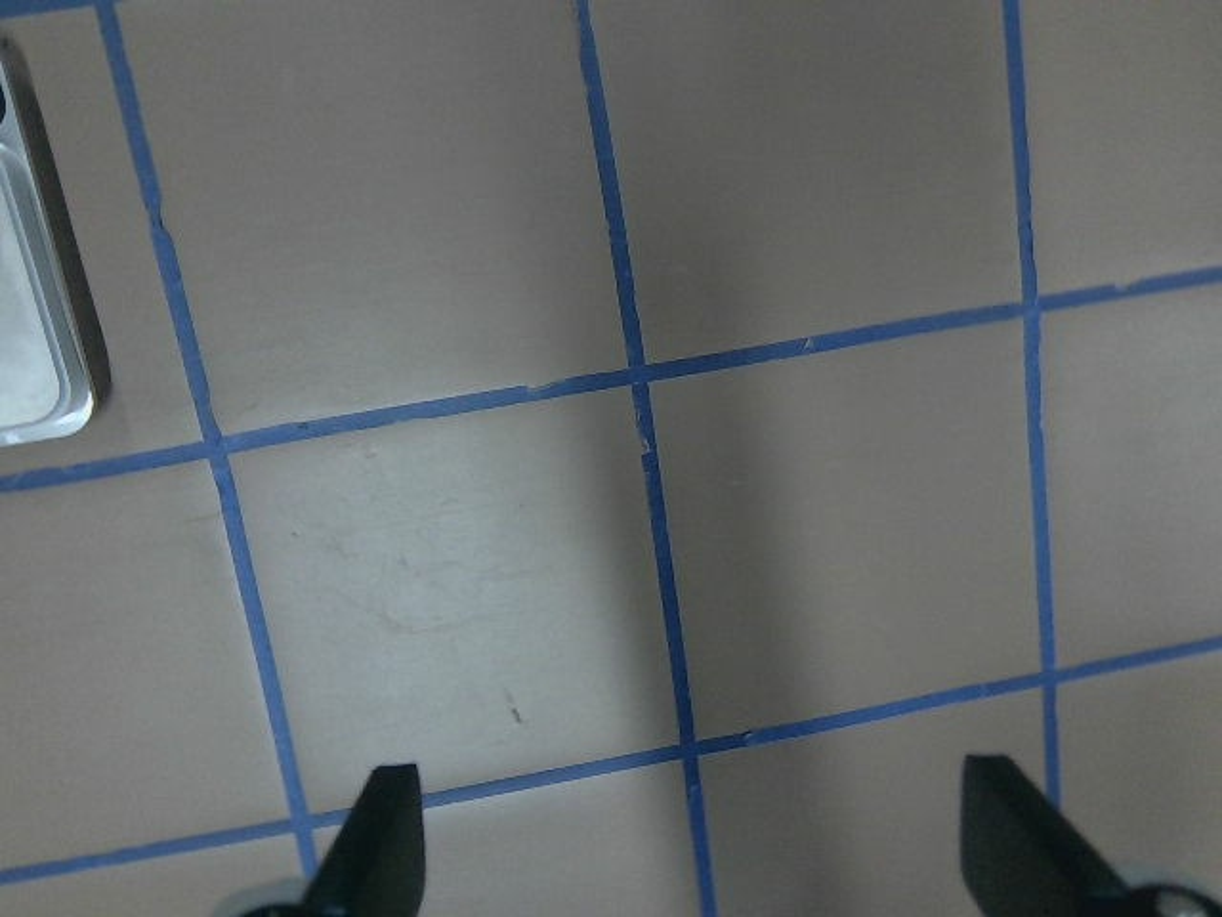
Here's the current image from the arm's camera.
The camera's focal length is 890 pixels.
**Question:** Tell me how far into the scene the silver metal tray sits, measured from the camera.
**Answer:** 43.8 centimeters

